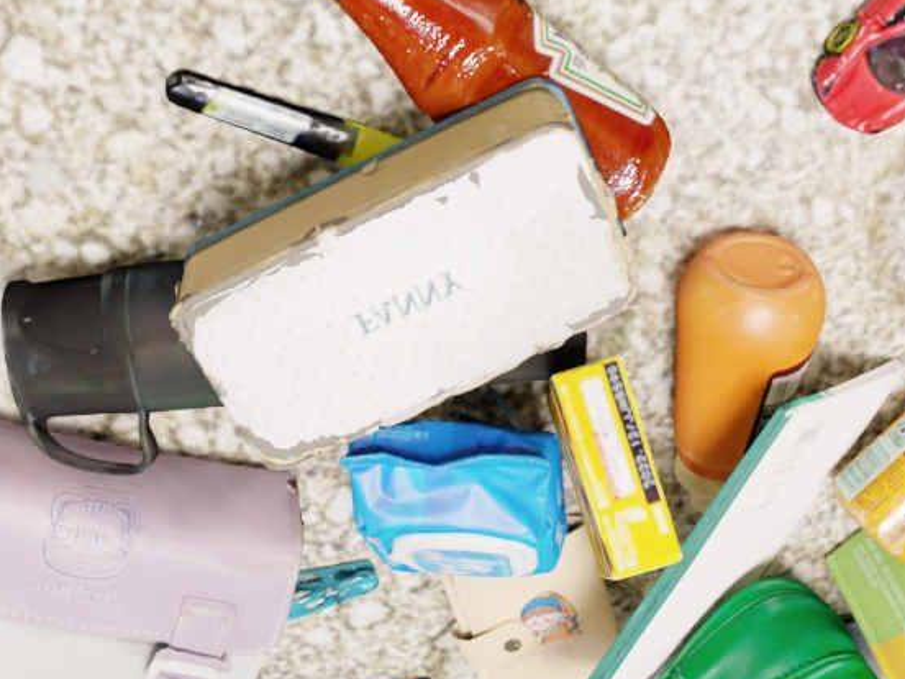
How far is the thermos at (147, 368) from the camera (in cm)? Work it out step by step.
Opposite edges: (21, 416), (586, 335)
Physical size across the view ~ 24.8 cm
Apparent size = sqrt((586 - 21)**2 + (416 - 335)**2) = 571 px
Focal length ~ 1500 px
Distance = focal length * physical size / apparent size = 1500 * 24.8 / 571 = 65.1 cm
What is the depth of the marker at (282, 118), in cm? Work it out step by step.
Opposite edges: (165, 82), (384, 150)
Physical size across the view ~ 9.6 cm
Apparent size = sqrt((384 - 165)**2 + (150 - 82)**2) = 229 px
Distance = focal length * physical size / apparent size = 1500 * 9.6 / 229 = 62.9 cm
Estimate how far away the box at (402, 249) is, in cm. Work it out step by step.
Opposite edges: (206, 376), (604, 183)
Physical size across the view ~ 17.0 cm
Apparent size = sqrt((604 - 206)**2 + (376 - 183)**2) = 442 px
Distance = focal length * physical size / apparent size = 1500 * 17.0 / 442 = 57.7 cm
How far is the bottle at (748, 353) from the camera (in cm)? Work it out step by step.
Opposite edges: (706, 241), (706, 507)
Physical size across the view ~ 12.5 cm
Apparent size = 507 - 241 = 266 px
Distance = focal length * physical size / apparent size = 1500 * 12.5 / 266 = 70.5 cm
